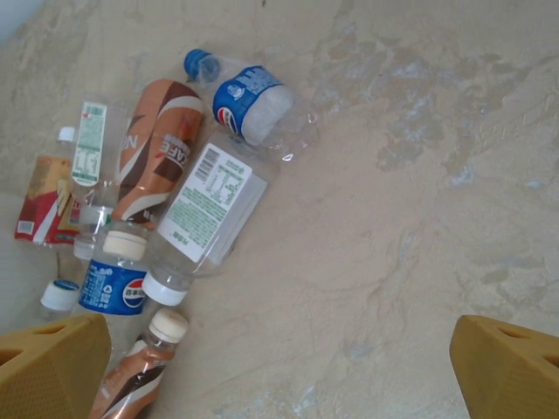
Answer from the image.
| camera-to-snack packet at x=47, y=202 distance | 13.4 inches. |
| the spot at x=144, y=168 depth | 11.4 inches. |
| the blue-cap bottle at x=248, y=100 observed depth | 11.3 inches. |
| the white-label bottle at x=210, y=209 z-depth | 11.5 inches. |
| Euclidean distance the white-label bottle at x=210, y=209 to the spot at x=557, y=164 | 10.5 inches. |
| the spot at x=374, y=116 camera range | 11.7 inches. |
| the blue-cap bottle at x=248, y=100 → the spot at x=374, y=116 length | 4.3 inches. |
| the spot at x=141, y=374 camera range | 11.7 inches. |
